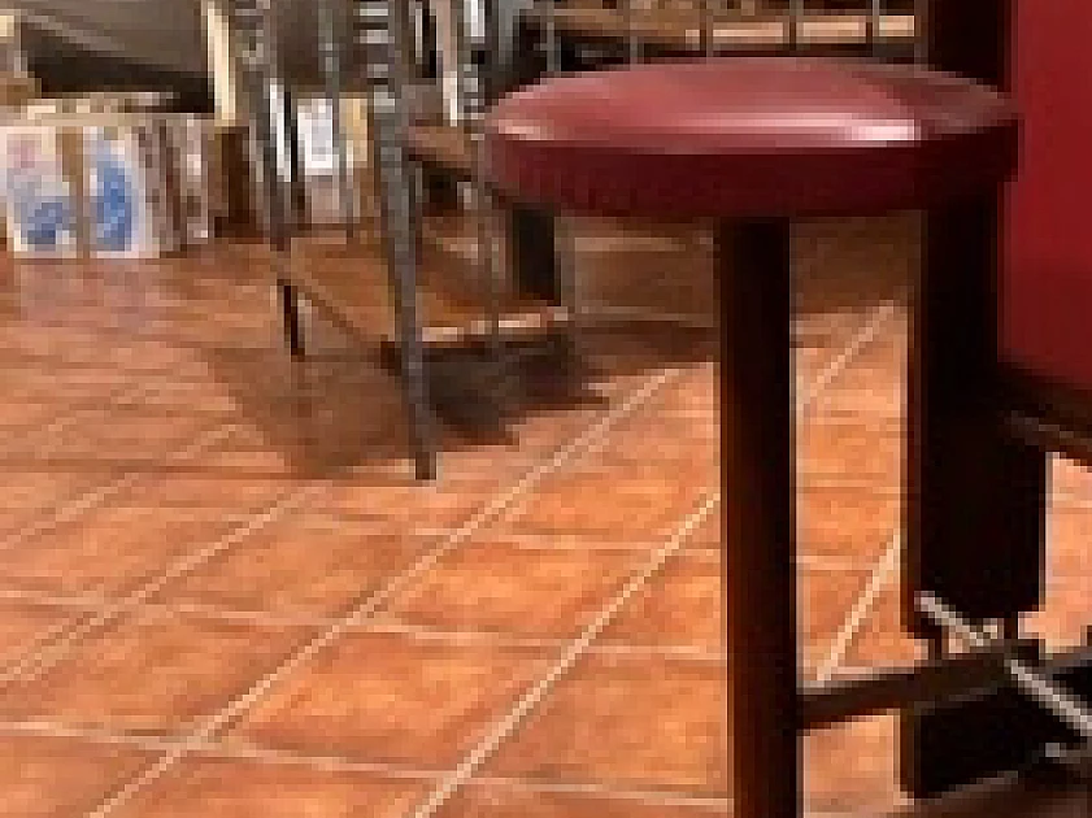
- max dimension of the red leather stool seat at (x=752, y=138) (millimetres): 323
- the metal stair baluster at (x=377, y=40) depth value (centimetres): 273
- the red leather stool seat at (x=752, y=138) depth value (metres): 1.24
